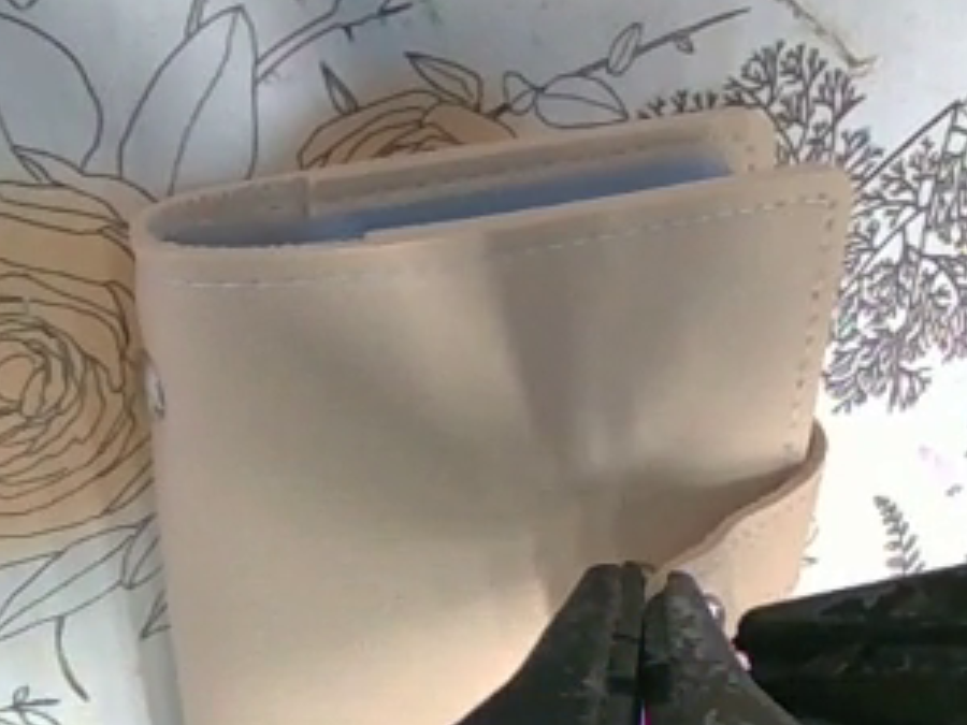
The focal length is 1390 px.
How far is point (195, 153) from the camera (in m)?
0.131
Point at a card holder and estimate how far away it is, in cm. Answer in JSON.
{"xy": [485, 336], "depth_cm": 12.6}
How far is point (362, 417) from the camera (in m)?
0.125
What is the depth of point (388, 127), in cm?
14.1
